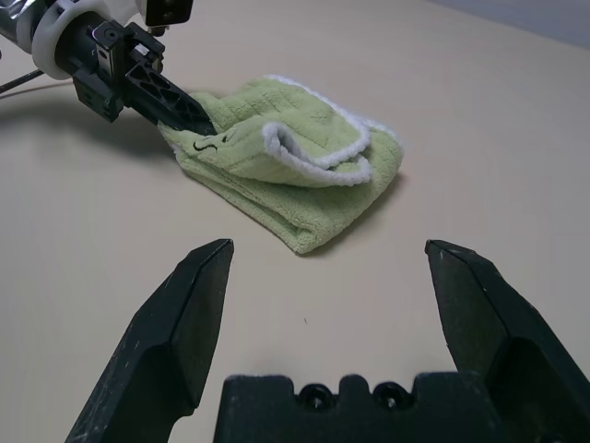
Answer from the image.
Is the distance from the camera to the surface at (223, 73) greater than the distance to the surface at (475, 200)? Answer yes or no.
Yes.

Say the depth of the surface at (188, 240). I need it in centimetres.
21.4cm.

Between the surface at (453, 61) and the surface at (194, 344), which is at greater depth?
The surface at (453, 61).

